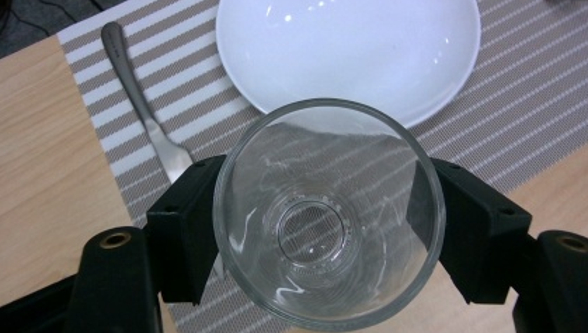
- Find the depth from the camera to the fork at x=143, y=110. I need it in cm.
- Maybe 23.6 cm.
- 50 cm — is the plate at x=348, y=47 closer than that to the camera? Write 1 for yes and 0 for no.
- 1
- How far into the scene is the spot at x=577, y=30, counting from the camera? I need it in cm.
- Around 24.1 cm.
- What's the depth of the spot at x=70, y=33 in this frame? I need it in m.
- Around 0.263 m.
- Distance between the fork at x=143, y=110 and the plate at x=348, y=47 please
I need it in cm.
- Estimated: 16.8 cm.
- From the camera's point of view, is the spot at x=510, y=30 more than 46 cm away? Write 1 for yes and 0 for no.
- 0
